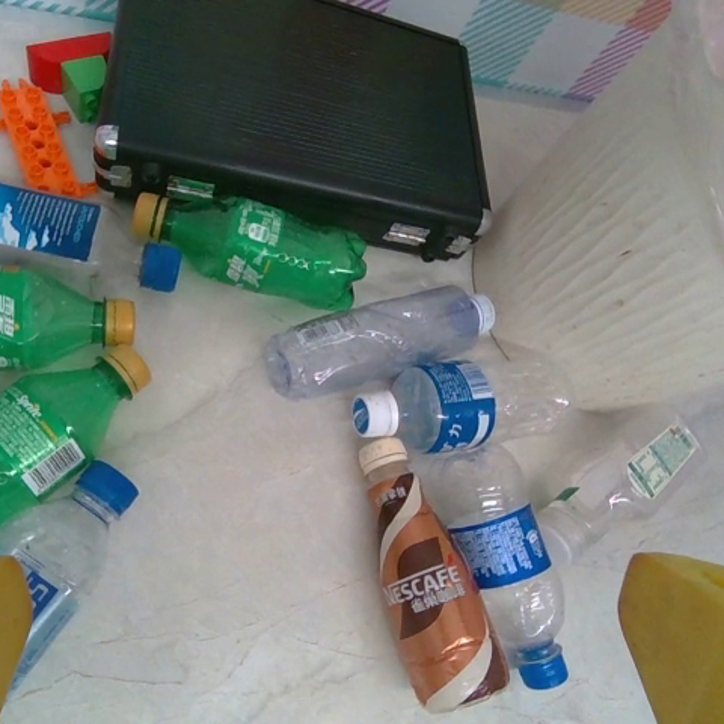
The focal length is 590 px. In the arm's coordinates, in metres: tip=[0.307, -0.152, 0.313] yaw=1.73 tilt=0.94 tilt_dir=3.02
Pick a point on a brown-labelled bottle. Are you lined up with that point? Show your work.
Brown-labelled bottle: pixel (432, 589)
Spot straight below the gripper: (144, 624)
Error right in the picture ≈ 0.158 m
Error up in the picture ≈ 0.017 m
Picture right, in the arm's axes = (cos(yaw), sin(yaw)) = (cos(1.73), sin(1.73)) = (-0.159, 0.987)
Picture up, in the arm's axes = (-sin(yaw), cos(yaw)) = (-0.987, -0.159)
Move = error right · picture right + error up · picture up = 0.158 · (-0.159, 0.987) + 0.017 · (-0.987, -0.159) = (-0.042, 0.153) m
Goal = tip + move = (0.307, -0.152) + (-0.042, 0.153) = (0.265, 0.001) m
Length of the move = √((-0.042)² + 0.153²) = 0.159 m
Lined up (within 0.02 m)? 0.159 ≥ 0.02, so no
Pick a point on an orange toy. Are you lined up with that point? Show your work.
Orange toy: pixel (33, 131)
Spot straight below the gripper: (144, 624)
Error right in the picture ≈ -0.113 m
Error up in the picture ≈ 0.314 m
Picture right, in the arm's axes = (cos(yaw), sin(yaw)) = (cos(1.73), sin(1.73)) = (-0.159, 0.987)
Picture up, in the arm's axes = (-sin(yaw), cos(yaw)) = (-0.987, -0.159)
Move = error right · picture right + error up · picture up = -0.113 · (-0.159, 0.987) + 0.314 · (-0.987, -0.159) = (-0.292, -0.161) m
Goal = tip + move = (0.307, -0.152) + (-0.292, -0.161) = (0.015, -0.313) m
Length of the move = √((-0.292)² + (-0.161)²) = 0.333 m
Lined up (within 0.02 m)? 0.333 ≥ 0.02, so no
